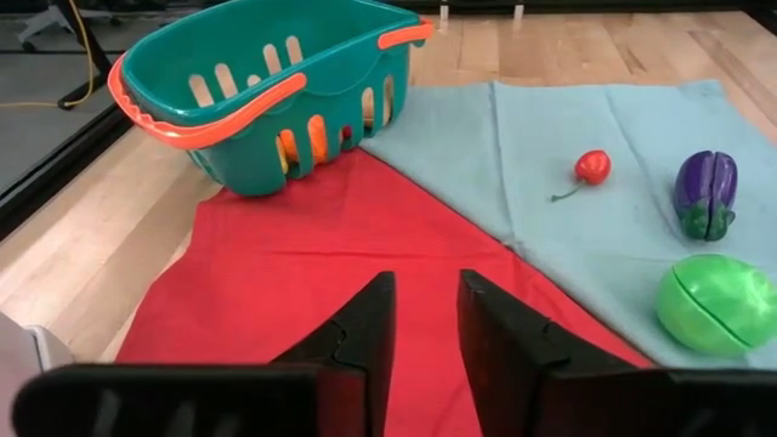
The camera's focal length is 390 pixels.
- Say the purple eggplant is blown leftward. Does it drift toward the edge or the middle of the image? Answer in JSON.
- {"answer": "the middle"}
- Of the gripper's left or right sides in the wrist camera view, which one lacks the green fruit at (x=716, y=304)? Answer in JSON.
- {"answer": "left"}
- When listing objects in order starting from the image's right edge, does the purple eggplant come after or before the gripper? Answer in JSON.
- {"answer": "before"}
